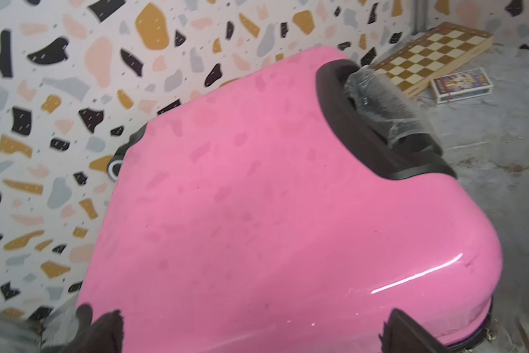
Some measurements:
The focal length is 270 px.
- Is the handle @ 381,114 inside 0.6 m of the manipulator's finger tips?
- Yes
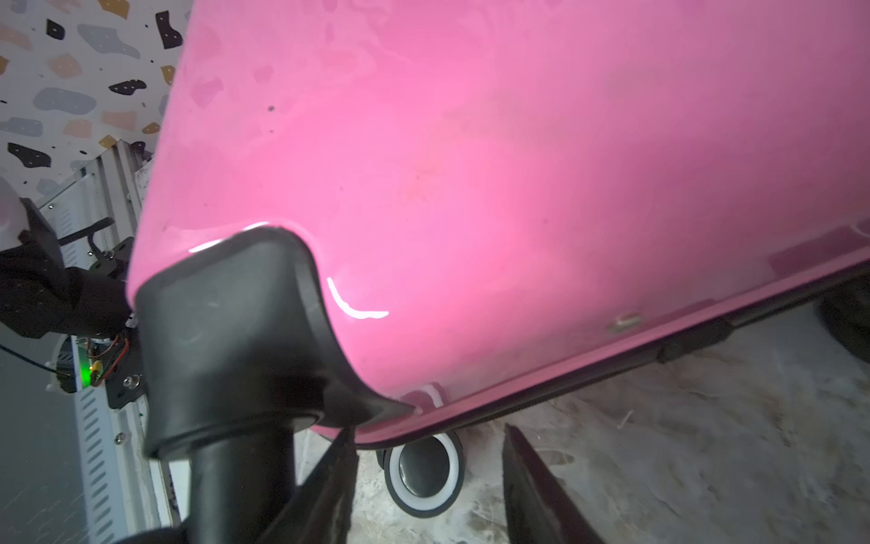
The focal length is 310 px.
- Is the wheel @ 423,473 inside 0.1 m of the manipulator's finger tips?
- No
